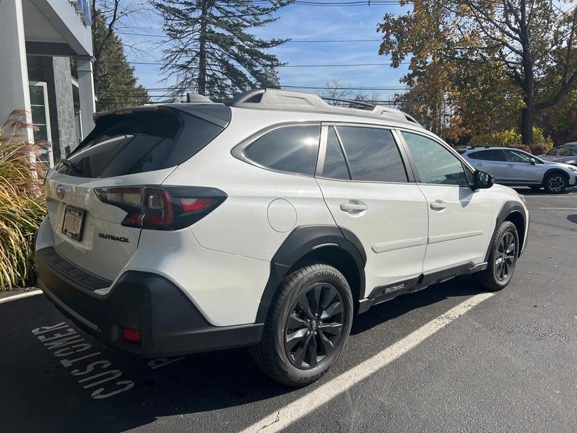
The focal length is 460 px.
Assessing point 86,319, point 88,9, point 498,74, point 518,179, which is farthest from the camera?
point 498,74

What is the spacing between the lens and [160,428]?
2.58 m

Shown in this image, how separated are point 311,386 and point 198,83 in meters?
28.0

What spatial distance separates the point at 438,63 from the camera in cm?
2191

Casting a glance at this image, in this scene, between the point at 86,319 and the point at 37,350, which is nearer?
the point at 86,319

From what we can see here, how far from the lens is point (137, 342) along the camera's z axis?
235 cm

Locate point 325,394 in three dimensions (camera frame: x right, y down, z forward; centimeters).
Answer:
(24, 114, 294)

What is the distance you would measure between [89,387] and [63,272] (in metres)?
0.79

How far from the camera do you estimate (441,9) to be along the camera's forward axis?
21656mm

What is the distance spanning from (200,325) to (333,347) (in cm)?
110

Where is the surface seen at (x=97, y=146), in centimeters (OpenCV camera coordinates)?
(-129, -48, 310)

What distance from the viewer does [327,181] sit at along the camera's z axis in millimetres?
3076

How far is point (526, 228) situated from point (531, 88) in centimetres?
2015

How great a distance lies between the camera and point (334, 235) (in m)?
2.96

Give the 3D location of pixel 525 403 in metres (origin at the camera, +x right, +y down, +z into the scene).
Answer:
(1.48, 1.17, 2.87)

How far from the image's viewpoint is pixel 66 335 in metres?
3.74

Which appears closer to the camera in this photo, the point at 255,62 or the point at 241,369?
the point at 241,369

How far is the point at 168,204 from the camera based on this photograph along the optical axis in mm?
2332

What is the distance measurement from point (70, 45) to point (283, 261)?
10174mm

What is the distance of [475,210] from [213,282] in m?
2.94

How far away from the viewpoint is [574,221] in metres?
9.79

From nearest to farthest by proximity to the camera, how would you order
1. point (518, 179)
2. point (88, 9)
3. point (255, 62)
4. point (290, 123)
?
point (290, 123) < point (88, 9) < point (518, 179) < point (255, 62)

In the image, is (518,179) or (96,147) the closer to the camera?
(96,147)
